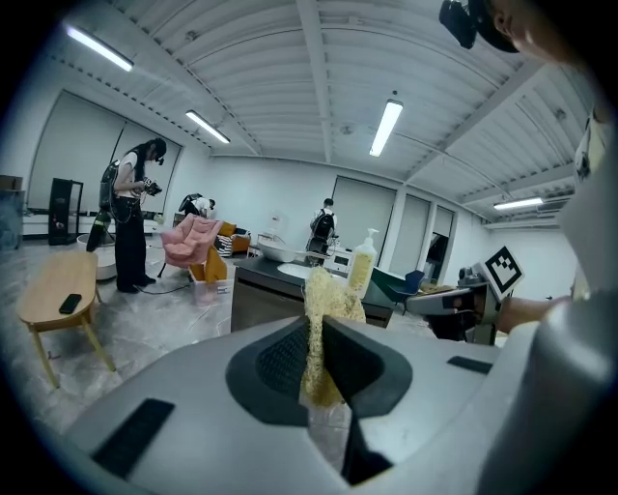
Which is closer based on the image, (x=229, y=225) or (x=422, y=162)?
(x=422, y=162)

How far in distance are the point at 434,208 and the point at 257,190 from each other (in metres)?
4.663

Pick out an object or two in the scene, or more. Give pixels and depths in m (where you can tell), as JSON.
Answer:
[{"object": "pan", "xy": [272, 250], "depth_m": 0.861}, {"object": "sponge", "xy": [317, 334]}]

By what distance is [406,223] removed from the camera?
3309mm

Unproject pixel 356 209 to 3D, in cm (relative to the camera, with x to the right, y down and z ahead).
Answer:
(110.6, -89.4, 348.7)

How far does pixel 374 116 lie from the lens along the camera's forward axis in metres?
1.644

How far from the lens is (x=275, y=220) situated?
3.415 m

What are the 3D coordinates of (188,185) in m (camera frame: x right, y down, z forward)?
(-3.777, -1.840, 3.490)

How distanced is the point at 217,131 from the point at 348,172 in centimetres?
310.8

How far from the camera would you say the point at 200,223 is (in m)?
1.922

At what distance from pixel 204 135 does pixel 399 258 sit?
6.231 m

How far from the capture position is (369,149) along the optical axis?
8.316 feet

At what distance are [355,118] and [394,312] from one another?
3.267 metres

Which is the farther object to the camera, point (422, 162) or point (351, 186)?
point (351, 186)

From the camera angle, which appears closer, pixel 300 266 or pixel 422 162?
pixel 300 266

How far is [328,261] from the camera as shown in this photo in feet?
9.918

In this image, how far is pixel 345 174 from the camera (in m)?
3.420

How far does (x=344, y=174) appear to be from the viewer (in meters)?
3.422
